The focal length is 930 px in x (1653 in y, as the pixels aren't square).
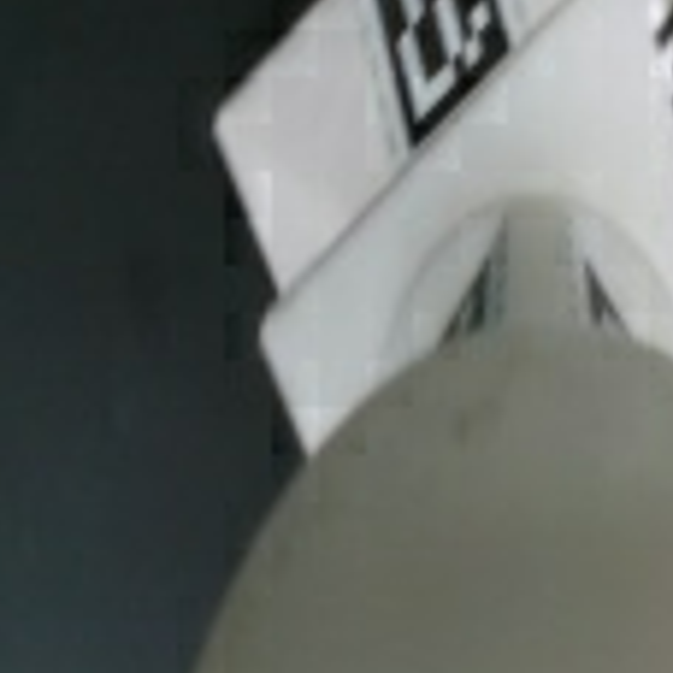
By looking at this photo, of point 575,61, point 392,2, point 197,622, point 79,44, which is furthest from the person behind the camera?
point 197,622

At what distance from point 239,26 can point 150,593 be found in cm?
7.4

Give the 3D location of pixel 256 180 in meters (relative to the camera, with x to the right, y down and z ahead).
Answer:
(-0.015, -0.016, 0.178)

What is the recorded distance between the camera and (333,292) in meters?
0.127

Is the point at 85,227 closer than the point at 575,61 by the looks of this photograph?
No

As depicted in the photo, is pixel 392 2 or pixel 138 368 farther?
pixel 138 368

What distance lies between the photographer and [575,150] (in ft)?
0.387

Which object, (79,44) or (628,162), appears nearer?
(628,162)

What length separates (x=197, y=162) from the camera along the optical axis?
7.60 inches

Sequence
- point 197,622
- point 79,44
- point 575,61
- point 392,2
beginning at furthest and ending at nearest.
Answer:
point 197,622 → point 79,44 → point 392,2 → point 575,61

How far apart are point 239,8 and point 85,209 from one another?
0.130 ft

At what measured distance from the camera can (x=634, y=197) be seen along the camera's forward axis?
0.389 ft

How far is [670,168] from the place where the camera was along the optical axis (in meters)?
0.117

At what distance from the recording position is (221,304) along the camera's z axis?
19.8 centimetres

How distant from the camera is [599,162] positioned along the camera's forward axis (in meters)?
0.118

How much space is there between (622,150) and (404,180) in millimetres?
29

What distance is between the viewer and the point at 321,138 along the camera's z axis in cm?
17.1

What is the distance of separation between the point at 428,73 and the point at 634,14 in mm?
53

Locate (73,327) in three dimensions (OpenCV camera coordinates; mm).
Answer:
(-54, -1, 203)

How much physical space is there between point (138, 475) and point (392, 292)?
98 millimetres

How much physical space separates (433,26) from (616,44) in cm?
5.3

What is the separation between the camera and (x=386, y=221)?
0.406 ft

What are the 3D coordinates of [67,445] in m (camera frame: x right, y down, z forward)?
(-0.056, 0.013, 0.208)
